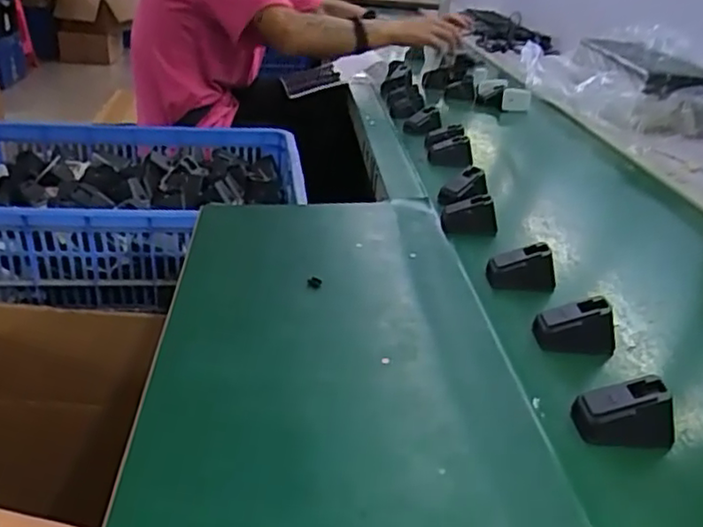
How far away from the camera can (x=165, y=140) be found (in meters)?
1.214

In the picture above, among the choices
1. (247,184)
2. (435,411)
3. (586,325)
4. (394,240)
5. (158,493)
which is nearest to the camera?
(158,493)

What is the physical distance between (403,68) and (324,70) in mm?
208

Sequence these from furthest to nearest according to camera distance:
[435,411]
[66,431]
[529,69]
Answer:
[529,69]
[66,431]
[435,411]

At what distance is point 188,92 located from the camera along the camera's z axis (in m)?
1.439

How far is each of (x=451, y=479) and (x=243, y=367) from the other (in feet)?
0.656

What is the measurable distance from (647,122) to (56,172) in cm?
109.2

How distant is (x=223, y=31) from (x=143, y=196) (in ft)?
1.590

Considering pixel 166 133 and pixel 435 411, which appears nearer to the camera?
pixel 435 411

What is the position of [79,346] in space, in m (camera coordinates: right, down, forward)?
(-0.376, 0.114, 0.890)

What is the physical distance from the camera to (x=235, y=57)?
140.1cm

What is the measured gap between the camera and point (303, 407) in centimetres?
48.8

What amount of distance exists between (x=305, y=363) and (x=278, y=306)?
0.348 ft

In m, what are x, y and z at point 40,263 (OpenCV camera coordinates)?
(-0.433, -0.001, 0.898)

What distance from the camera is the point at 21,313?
87.5 cm

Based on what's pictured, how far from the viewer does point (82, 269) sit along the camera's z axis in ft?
2.988

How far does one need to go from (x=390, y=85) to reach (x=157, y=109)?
1.824 ft

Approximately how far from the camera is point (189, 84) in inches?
56.48

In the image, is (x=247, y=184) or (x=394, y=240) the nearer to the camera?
(x=394, y=240)

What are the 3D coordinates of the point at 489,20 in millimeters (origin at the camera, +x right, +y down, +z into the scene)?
(446, -787, 2090)

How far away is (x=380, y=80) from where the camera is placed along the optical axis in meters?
1.466

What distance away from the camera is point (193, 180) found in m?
1.093
